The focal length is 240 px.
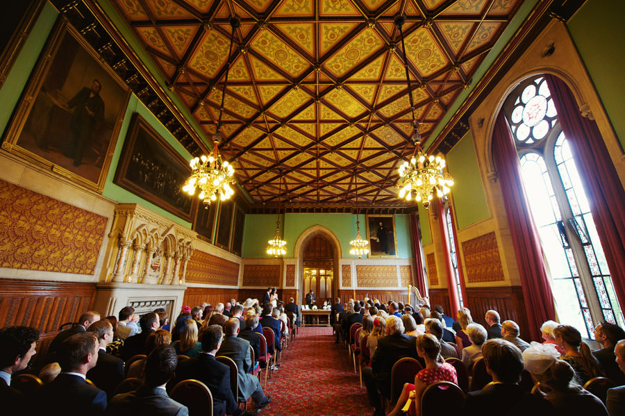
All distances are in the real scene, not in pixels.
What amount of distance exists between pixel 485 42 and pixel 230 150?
799cm

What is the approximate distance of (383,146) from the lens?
9.05 metres

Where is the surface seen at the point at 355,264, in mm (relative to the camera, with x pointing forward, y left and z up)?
(13555, -2368, -3119)

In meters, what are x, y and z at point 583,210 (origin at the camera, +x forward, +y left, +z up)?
(4.79, -5.32, -0.04)

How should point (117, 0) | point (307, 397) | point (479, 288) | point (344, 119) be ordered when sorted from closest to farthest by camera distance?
point (307, 397), point (117, 0), point (479, 288), point (344, 119)

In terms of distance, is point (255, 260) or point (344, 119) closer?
point (344, 119)

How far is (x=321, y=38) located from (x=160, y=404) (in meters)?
6.23

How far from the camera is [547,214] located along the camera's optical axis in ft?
18.1

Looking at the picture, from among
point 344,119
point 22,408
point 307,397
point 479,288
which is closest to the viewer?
point 22,408

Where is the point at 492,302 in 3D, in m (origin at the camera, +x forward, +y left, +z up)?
(5.61, -4.12, -2.17)

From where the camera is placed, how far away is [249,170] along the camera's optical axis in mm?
10828

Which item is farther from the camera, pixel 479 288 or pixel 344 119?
pixel 344 119

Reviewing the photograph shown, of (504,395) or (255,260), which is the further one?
(255,260)

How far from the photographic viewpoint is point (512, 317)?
5.04 m

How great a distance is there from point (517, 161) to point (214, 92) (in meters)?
7.56

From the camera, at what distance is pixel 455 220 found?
7.09 meters

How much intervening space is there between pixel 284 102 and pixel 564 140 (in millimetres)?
6630

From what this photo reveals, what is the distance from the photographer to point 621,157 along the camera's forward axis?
3.12m

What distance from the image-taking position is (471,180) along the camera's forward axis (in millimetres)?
6426

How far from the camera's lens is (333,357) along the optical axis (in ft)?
19.9

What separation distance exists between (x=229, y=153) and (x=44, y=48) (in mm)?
5783

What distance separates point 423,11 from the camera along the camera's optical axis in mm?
4711

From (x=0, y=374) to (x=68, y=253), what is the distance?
11.0 feet
